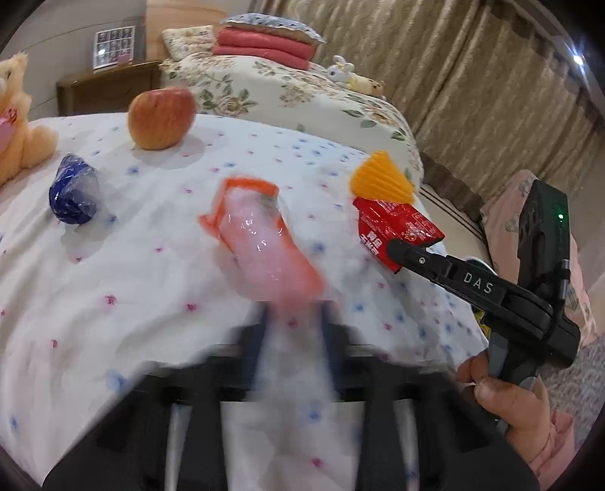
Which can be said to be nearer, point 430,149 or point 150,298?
point 150,298

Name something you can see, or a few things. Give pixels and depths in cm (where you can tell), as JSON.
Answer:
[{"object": "bed", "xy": [159, 272], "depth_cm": 14.5}, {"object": "apple", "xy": [162, 118], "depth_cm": 20.2}, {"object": "plush bear", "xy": [15, 125]}, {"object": "blurred orange-and-clear wrapper", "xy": [261, 242]}, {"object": "crumpled blue wrapper", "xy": [74, 195]}]

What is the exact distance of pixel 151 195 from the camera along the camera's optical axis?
0.616 feet

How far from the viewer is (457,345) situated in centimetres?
17.5

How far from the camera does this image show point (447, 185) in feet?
5.607

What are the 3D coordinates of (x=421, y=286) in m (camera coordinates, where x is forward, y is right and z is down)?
(0.214, 0.135, 0.040)

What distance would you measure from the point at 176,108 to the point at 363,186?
8.79 inches

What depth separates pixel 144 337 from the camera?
0.114m

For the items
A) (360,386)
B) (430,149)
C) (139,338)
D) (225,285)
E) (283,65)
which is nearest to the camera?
(360,386)

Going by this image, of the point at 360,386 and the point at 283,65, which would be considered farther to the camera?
the point at 283,65

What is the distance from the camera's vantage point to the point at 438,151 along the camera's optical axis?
158.2 cm

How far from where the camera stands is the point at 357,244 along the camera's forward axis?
0.224 m

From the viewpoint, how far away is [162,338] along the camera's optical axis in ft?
0.389

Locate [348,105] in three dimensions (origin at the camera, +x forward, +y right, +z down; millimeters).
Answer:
(796, 228, -578)

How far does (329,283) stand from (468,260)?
12.25 inches

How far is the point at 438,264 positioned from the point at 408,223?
5.9 cm

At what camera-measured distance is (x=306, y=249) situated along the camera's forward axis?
0.655ft

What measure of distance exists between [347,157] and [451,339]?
30.9 cm
